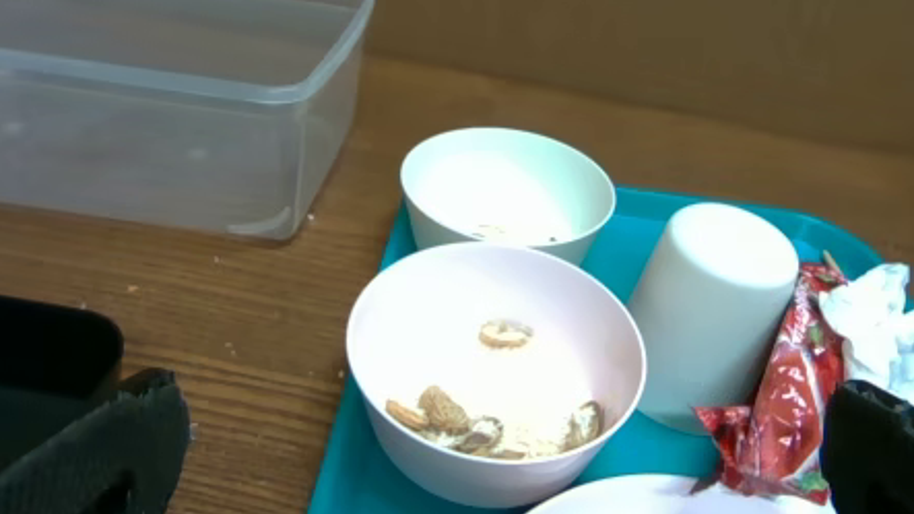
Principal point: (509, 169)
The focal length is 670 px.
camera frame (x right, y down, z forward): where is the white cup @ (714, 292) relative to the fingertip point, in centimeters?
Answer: (8.7, 1.7, 18.2)
